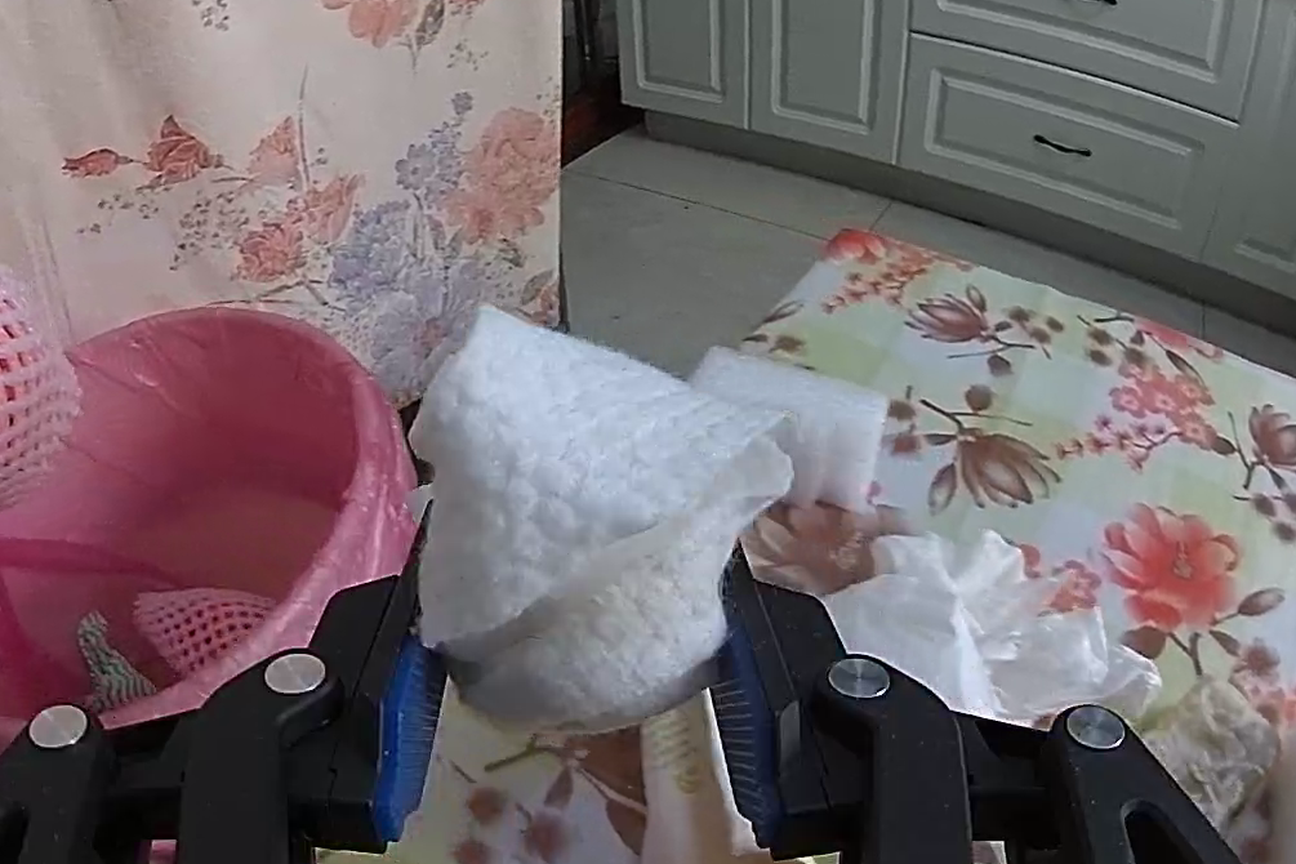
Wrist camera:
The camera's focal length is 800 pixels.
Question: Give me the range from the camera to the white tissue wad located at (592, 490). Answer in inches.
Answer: 3.3in

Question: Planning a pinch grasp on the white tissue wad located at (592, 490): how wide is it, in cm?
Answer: 3.8cm

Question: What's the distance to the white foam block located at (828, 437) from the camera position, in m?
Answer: 0.306m

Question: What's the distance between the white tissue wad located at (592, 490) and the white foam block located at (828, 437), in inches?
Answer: 9.6in

